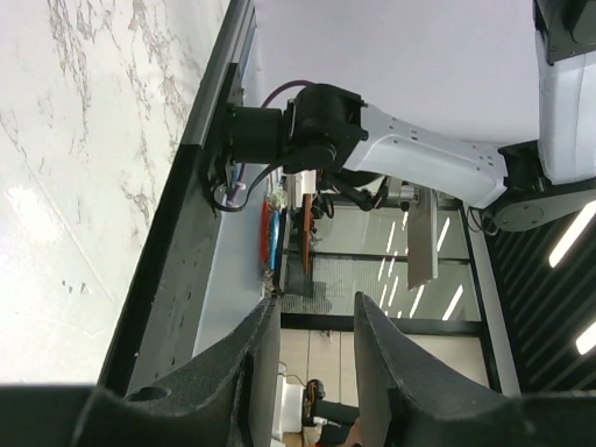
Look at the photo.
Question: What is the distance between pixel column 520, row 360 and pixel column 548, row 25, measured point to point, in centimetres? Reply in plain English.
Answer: Pixel column 548, row 25 lies at a distance from pixel column 520, row 360 of about 429.4 cm.

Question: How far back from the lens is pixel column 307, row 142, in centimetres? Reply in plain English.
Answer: From the lens, pixel column 307, row 142 is about 47.3 cm away.

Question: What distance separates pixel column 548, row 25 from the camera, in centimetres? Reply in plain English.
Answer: Pixel column 548, row 25 sits 36.3 cm from the camera.

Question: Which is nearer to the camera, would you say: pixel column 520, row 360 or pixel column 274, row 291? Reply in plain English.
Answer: For pixel column 520, row 360 versus pixel column 274, row 291, closer to the camera is pixel column 274, row 291.

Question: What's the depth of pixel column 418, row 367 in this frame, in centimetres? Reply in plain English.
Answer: Pixel column 418, row 367 sits 8.3 cm from the camera.

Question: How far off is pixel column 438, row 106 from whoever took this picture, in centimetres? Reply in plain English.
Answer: Seen from the camera, pixel column 438, row 106 lies at a depth of 85.1 cm.

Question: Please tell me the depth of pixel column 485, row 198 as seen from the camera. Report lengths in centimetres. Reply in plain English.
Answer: Along the camera's viewing axis, pixel column 485, row 198 is 53.2 cm out.

